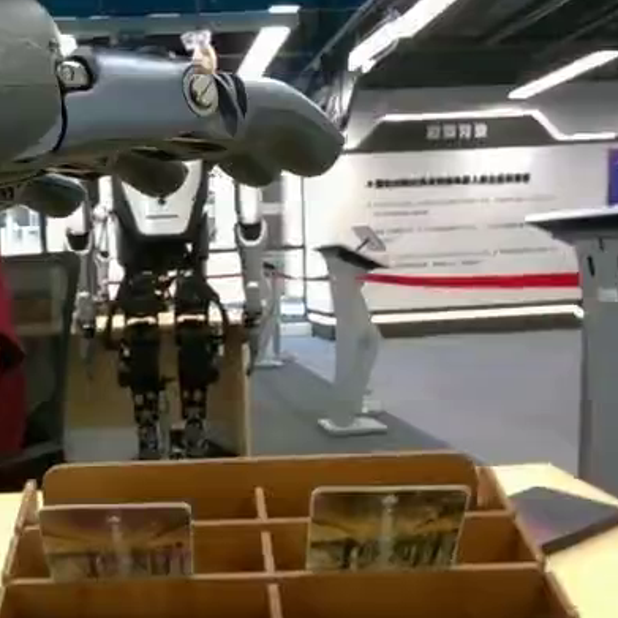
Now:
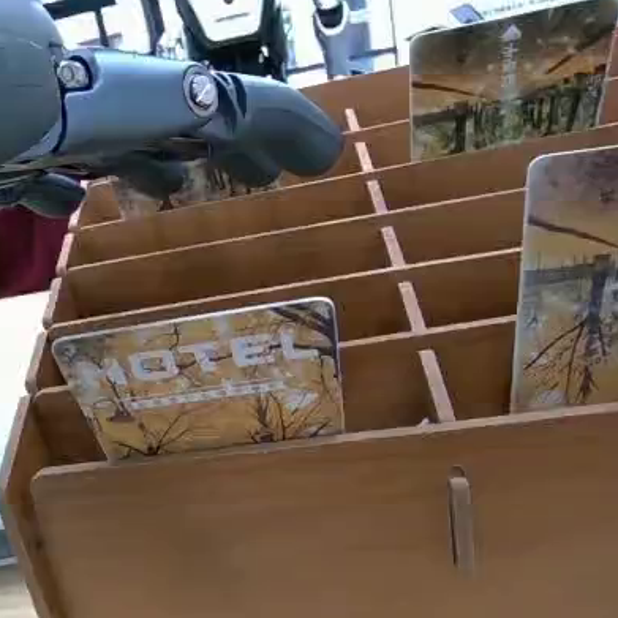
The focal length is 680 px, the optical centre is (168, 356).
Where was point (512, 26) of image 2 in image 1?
[391, 495]
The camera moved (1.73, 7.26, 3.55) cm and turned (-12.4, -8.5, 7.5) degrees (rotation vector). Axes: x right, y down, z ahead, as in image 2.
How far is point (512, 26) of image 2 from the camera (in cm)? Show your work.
In image 1: (391, 495)
Lens distortion: small
Corrected for the turn = (391, 495) rotated by (12.4, 8.5, -7.5) degrees = (512, 312)
Disparity in y = 312 - 26 = 286 px
Pixels from centre = 312 - 356 = -44 px
Depth = (focal length × move down - pixels from centre × move ahead) / disparity = (680 × 7.26 - (-44) × 3.55) / 286 = (4936.8 - (-156.2)) / 286 = 5093 / 286 = 17.8 cm
